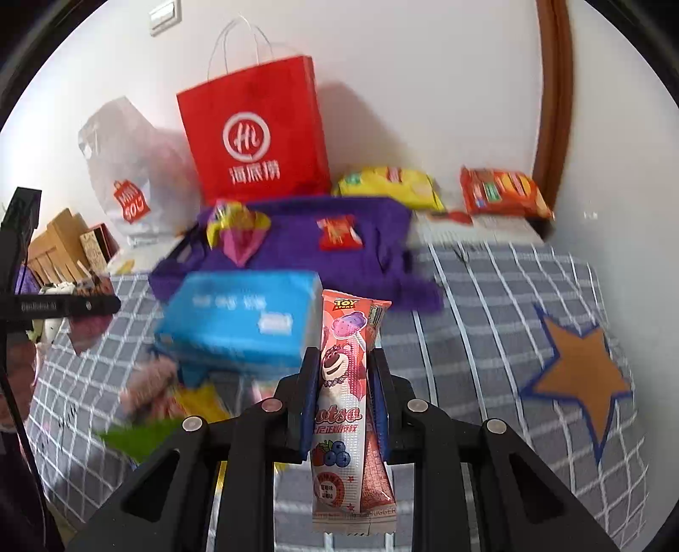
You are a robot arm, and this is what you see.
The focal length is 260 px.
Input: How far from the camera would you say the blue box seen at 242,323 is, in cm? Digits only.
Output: 20.0
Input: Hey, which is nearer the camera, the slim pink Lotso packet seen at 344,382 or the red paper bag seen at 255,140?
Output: slim pink Lotso packet
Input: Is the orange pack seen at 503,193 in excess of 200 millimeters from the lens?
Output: yes
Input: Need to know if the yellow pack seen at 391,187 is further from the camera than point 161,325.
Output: yes
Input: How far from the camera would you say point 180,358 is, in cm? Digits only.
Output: 22.6
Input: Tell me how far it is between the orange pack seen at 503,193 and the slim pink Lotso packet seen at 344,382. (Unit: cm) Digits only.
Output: 47.1
